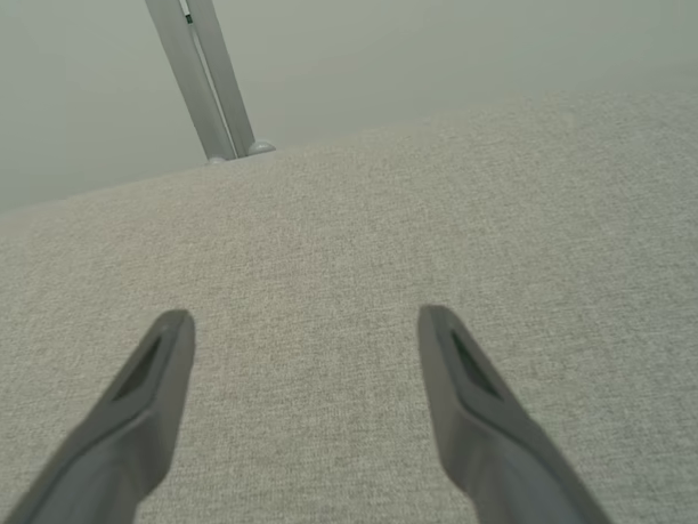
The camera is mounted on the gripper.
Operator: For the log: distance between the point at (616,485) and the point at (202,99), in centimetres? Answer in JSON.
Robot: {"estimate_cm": 67.6}
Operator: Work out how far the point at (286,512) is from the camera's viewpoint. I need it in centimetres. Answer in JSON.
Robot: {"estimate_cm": 18.7}
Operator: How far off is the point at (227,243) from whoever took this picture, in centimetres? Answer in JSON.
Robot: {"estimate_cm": 32.1}
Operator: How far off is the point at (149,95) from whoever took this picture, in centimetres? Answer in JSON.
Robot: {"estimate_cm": 71.7}
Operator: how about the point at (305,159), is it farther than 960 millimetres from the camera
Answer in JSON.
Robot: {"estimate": false}
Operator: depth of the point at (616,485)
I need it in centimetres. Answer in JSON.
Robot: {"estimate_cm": 18.0}
